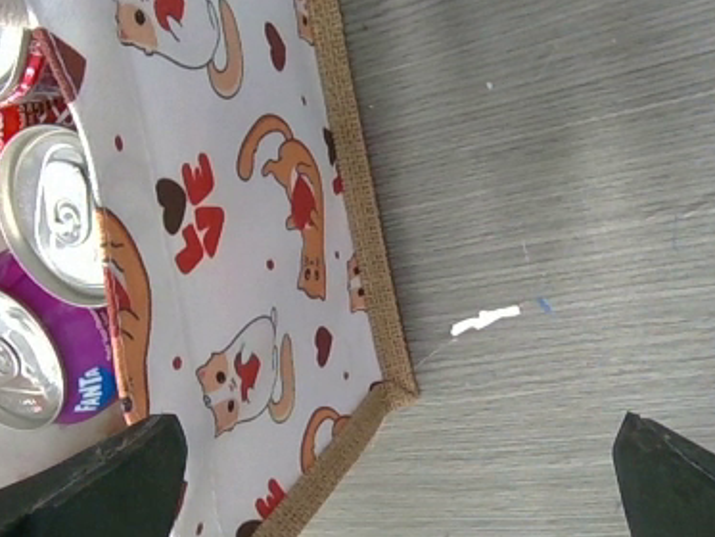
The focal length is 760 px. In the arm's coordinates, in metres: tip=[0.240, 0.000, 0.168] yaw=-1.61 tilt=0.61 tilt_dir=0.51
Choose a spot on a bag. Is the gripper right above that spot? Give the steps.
Bag: at (248, 158)
Going straight down, the gripper lands at: (547, 245)
Error right in the image: about -0.077 m
Error up in the image: about 0.040 m
Image right, in the arm's axes = (cos(yaw), sin(yaw)) = (cos(-1.61), sin(-1.61)) = (-0.039, -0.999)
Image up, in the arm's axes = (-sin(yaw), cos(yaw)) = (0.999, -0.039)
Move = error right * image right + error up * image up = -0.077 * (-0.039, -0.999) + 0.040 * (0.999, -0.039) = (0.043, 0.075) m
Goal = tip + move = (0.240, 0.000) + (0.043, 0.075) = (0.283, 0.075) m
Distance to move = sqrt(0.043^2 + 0.075^2) = 0.086 m
Lined up (within 0.02 m)? 0.086 >= 0.02, so no
